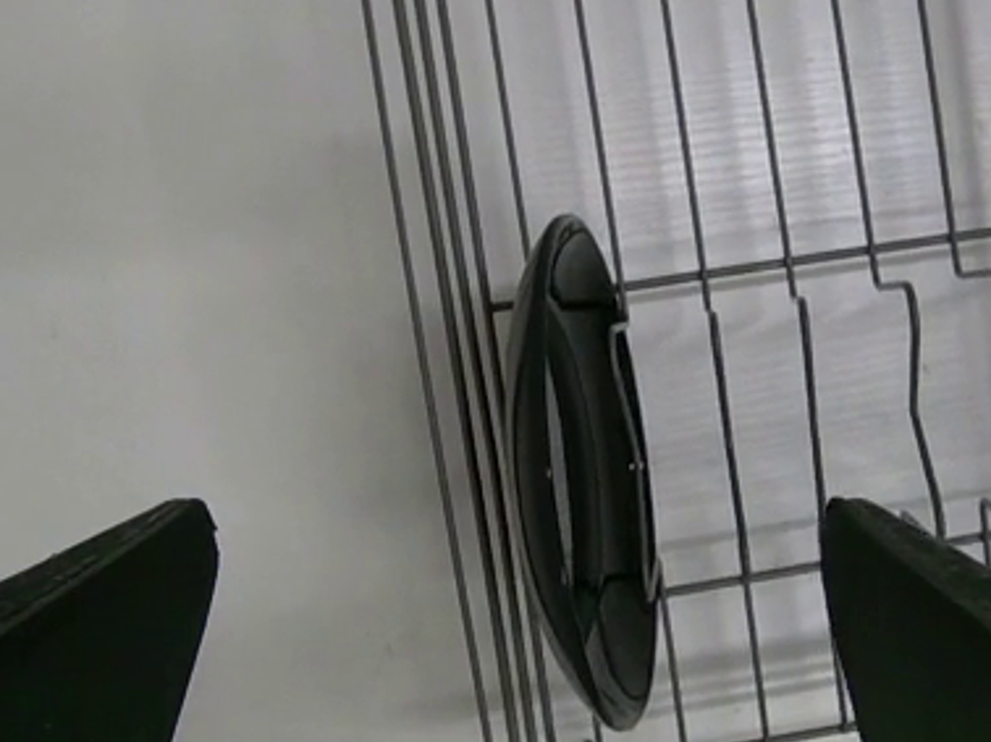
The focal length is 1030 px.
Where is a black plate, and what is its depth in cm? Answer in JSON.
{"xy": [599, 633], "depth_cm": 27.6}
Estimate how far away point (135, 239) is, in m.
0.362
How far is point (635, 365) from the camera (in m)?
0.379
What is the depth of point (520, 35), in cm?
36.9
